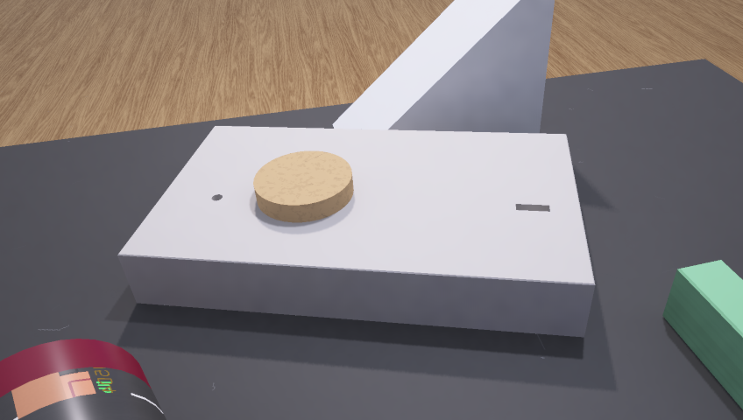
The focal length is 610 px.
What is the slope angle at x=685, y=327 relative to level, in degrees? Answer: 90 degrees
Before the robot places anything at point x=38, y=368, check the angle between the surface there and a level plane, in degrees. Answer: 8 degrees
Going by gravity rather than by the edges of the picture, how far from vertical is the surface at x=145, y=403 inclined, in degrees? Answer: 29 degrees
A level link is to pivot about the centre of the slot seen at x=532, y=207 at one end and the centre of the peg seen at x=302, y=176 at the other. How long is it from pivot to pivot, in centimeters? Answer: 11.2 centimetres
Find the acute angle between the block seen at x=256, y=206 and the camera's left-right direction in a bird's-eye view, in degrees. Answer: 9 degrees
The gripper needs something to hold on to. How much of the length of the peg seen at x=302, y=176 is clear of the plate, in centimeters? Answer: 1.0 centimetres
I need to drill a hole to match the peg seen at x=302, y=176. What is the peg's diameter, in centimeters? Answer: 4.9 centimetres
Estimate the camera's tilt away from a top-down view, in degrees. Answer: 54 degrees
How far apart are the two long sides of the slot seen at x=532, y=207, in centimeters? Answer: 0.5 centimetres
